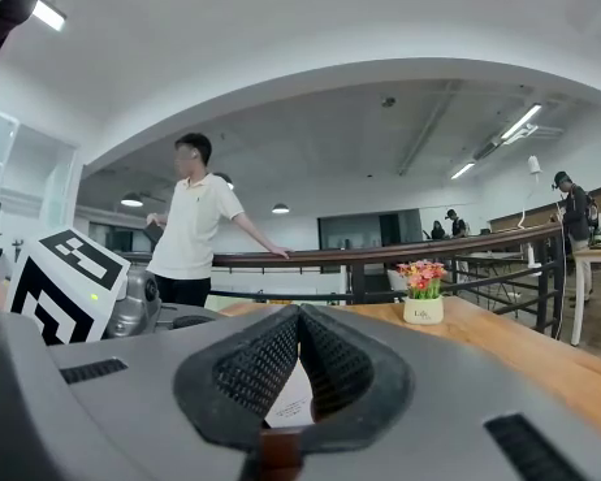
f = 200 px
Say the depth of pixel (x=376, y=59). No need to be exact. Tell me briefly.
Depth: 96 centimetres.
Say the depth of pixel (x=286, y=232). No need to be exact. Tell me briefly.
Depth: 617 centimetres.
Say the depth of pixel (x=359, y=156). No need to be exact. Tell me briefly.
Depth: 485 centimetres.
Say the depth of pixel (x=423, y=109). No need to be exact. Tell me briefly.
Depth: 302 centimetres.
